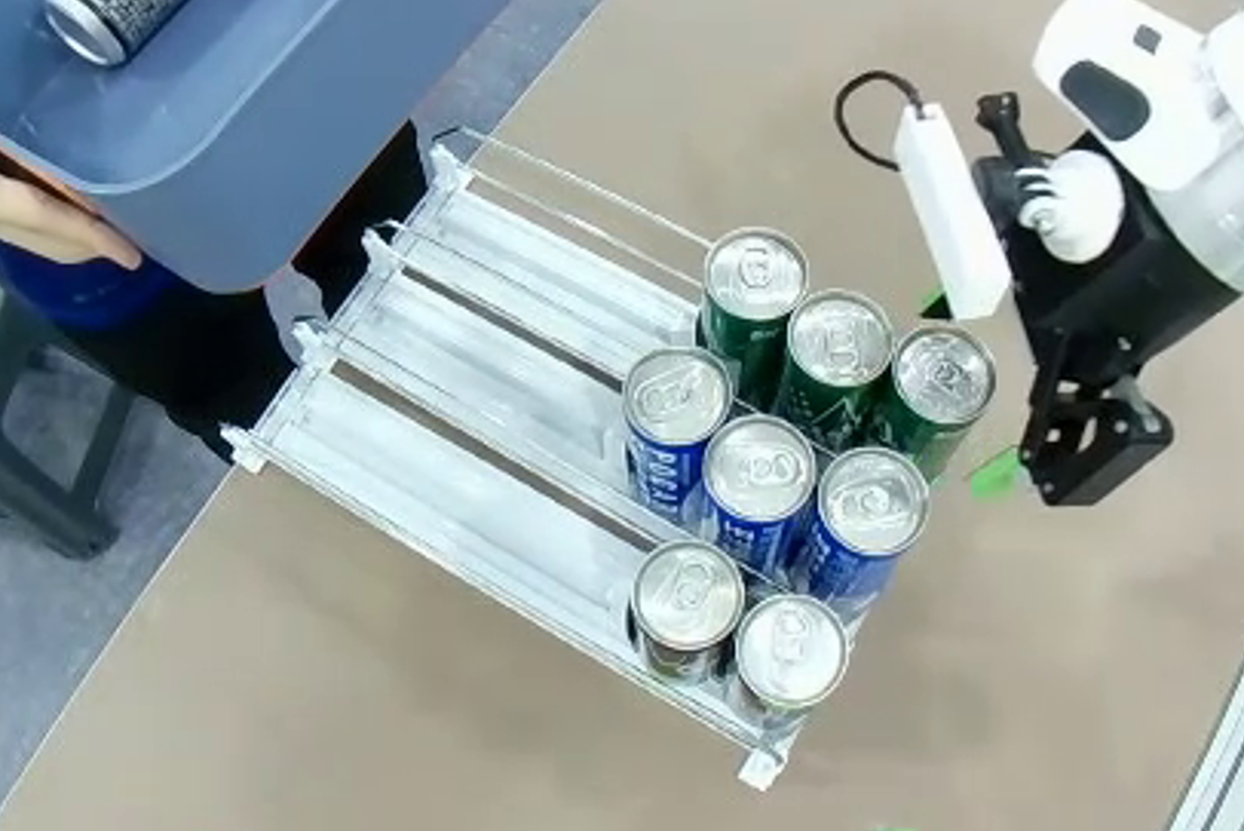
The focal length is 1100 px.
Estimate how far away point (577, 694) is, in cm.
61.8
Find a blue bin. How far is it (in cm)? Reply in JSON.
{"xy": [271, 81], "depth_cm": 36.0}
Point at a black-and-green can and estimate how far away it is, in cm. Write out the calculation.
Position in the image: (755, 265)
Edge pixels: (703, 302), (785, 325)
Apparent size = √((785 − 703)² + (325 − 302)²) = 85 px
Physical size ≈ 4.2 cm
Distance = focal length × physical size / apparent size = 1100 × 4.2 / 85 = 54.4 cm
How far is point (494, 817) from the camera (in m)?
0.603
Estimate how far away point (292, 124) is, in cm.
38.6
